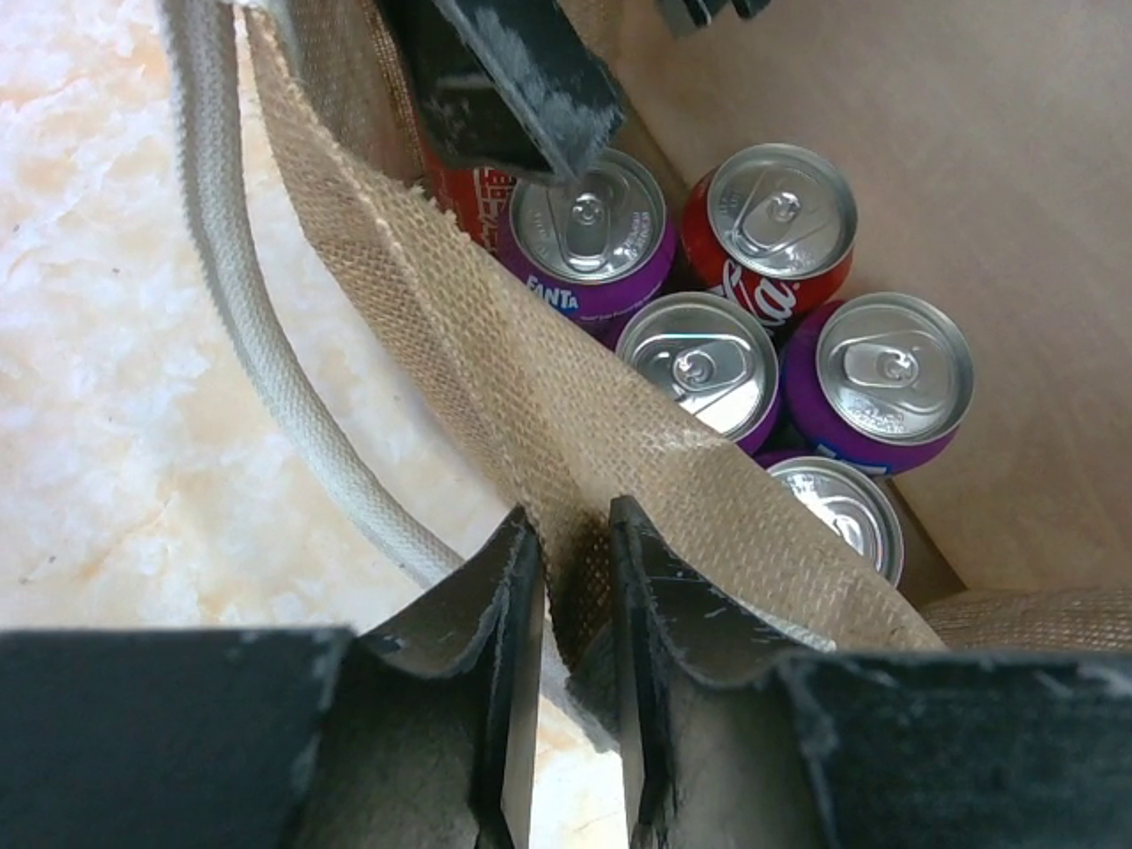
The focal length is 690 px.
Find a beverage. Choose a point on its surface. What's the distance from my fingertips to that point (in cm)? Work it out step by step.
Where the fingertips would meet: at (579, 514), depth ~ 14.9 cm
Beverage: at (701, 349), depth ~ 22.7 cm
Forward = object depth - fingertip depth = 22.7 - 14.9 = 7.8 cm
Right of the fingertips ~ 4.0 cm
Down from the fingertips ~ -4.4 cm
Total distance = sqrt(forward**2 + right**2 + down**2) = sqrt(7.8**2 + 4.0**2 + (-4.4)**2) = 9.8 cm
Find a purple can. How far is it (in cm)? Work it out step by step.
Position in the image: (878, 370)
Edge pixels: (793, 338), (959, 421)
Span in pixels = sqrt((959 - 793)**2 + (421 - 338)**2) = 186 px
Physical span ~ 6.0 cm
Distance from the camera = focal length * physical span / span in pixels = 690 * 6.0 / 186 = 22.3 cm
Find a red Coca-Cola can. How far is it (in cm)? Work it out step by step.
Position in the image: (768, 229)
Edge pixels: (713, 171), (833, 291)
Span in pixels = sqrt((833 - 713)**2 + (291 - 171)**2) = 170 px
Physical span ~ 6.0 cm
Distance from the camera = focal length * physical span / span in pixels = 690 * 6.0 / 170 = 24.4 cm
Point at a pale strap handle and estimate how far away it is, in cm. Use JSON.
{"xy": [198, 27], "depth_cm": 11.2}
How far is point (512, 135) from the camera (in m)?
0.157
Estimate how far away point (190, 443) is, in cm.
32.6
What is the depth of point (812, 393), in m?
0.231
